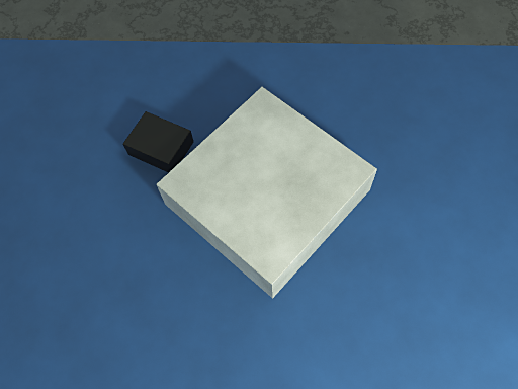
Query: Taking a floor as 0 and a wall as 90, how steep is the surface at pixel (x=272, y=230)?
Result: 0 degrees.
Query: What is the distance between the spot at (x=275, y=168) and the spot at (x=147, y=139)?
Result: 182 mm.
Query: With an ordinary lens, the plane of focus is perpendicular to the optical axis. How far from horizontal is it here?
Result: 26 degrees.
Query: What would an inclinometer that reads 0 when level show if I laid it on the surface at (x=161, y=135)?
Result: 0 degrees.
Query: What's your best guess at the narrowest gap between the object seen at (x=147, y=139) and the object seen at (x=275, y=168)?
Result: 24 mm.
